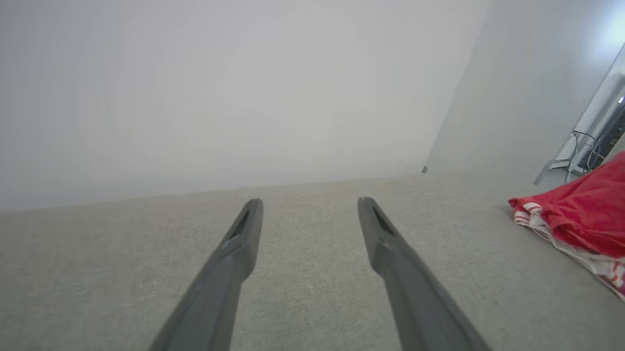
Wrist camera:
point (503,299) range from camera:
206 millimetres
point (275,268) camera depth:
207 millimetres
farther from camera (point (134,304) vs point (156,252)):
point (156,252)
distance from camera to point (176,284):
186 millimetres
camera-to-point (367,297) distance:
194 millimetres
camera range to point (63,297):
169 millimetres
